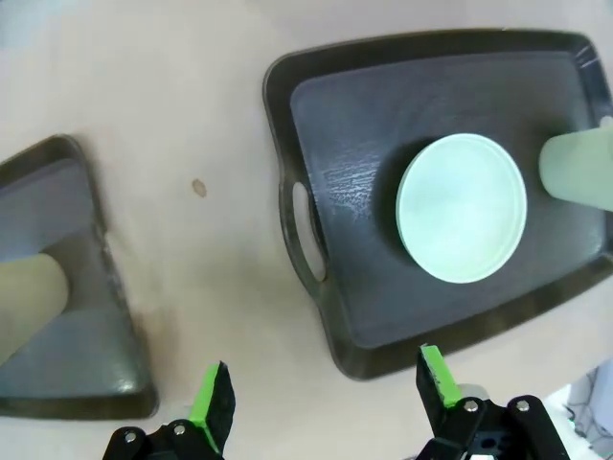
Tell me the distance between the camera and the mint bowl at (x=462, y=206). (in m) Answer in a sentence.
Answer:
Looking through the camera, the mint bowl at (x=462, y=206) is about 0.288 m away.
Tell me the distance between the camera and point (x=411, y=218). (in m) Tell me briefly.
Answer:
Looking through the camera, point (x=411, y=218) is about 0.286 m away.
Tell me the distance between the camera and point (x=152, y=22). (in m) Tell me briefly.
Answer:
Looking through the camera, point (x=152, y=22) is about 0.248 m away.
